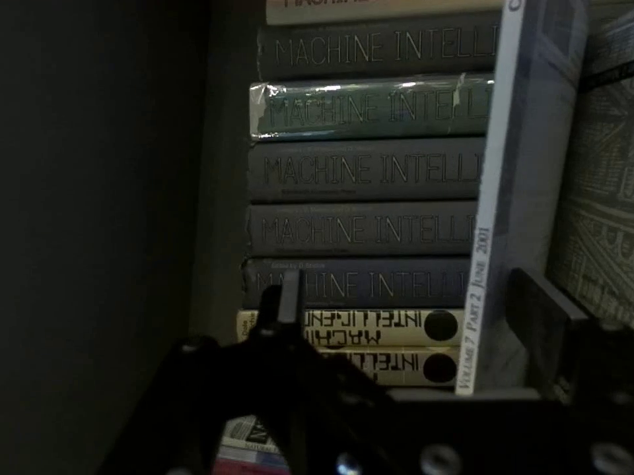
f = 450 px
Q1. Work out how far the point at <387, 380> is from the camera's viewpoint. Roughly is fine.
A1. Approximately 33 cm

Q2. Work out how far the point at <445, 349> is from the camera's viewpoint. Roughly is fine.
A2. Approximately 32 cm

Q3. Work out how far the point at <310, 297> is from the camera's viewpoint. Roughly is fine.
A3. Approximately 33 cm

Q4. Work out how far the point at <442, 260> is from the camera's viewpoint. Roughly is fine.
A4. Approximately 32 cm

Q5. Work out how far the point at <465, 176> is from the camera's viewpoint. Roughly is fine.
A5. Approximately 31 cm

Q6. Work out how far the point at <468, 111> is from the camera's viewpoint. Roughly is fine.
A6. Approximately 30 cm

